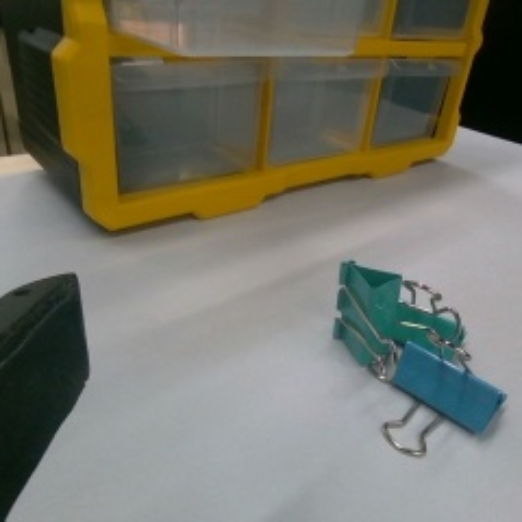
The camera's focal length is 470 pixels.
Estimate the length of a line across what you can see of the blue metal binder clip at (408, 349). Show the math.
Actual size ≈ 4.9 cm
Edge pixels: (370, 369), (459, 324)
Apparent size = sqrt((459 - 370)^2 + (369 - 324)^2) = 100 px
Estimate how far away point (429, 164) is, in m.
0.502
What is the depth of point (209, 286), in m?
0.269
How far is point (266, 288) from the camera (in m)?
0.271
